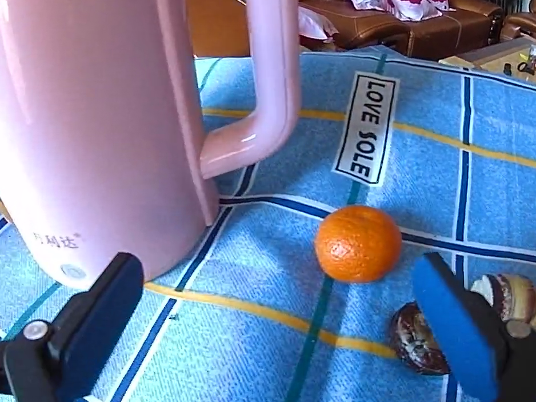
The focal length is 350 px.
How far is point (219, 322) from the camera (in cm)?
15.6
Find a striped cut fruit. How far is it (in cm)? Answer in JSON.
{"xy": [510, 291], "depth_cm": 13.7}
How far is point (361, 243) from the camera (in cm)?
16.7
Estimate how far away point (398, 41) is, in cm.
185.7
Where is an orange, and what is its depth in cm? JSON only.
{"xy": [359, 243], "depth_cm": 16.7}
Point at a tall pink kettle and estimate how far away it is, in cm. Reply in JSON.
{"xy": [87, 66], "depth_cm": 12.0}
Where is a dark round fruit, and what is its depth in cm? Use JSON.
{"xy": [410, 340], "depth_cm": 13.5}
